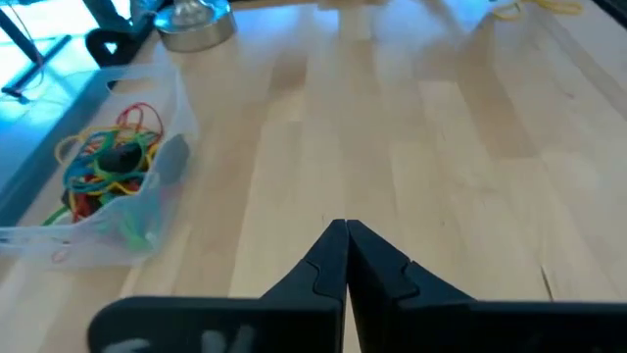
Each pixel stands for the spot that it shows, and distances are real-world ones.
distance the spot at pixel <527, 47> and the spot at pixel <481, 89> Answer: 110mm
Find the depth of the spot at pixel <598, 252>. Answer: 233mm
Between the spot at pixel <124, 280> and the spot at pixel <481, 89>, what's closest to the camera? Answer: The spot at pixel <124, 280>
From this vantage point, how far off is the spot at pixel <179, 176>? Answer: 322mm
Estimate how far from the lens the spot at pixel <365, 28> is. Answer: 475mm
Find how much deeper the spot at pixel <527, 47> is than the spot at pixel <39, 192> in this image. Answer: 63mm
